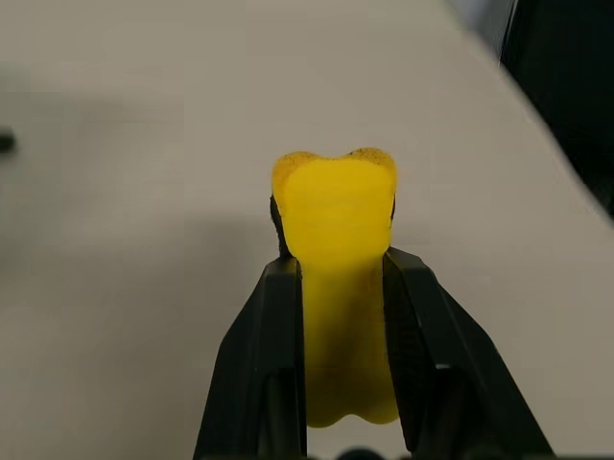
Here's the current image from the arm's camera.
What's the depth to the spot at (x=267, y=338) in m? Round it. 0.07 m.
I'm trying to tell which is farther from the camera, the spot at (x=300, y=212) or the spot at (x=299, y=424). The spot at (x=300, y=212).
Which would the camera see as farther away: the yellow eraser near (x=336, y=277) or the spot at (x=413, y=336)? The yellow eraser near (x=336, y=277).
The spot at (x=319, y=352) and the yellow eraser near (x=336, y=277): distance in m? Round it. 0.02 m.
I'd like the distance from the camera to the spot at (x=319, y=352). In m, please. Round it. 0.09 m.
distance from camera to the spot at (x=272, y=351) in m? Round it. 0.06 m.
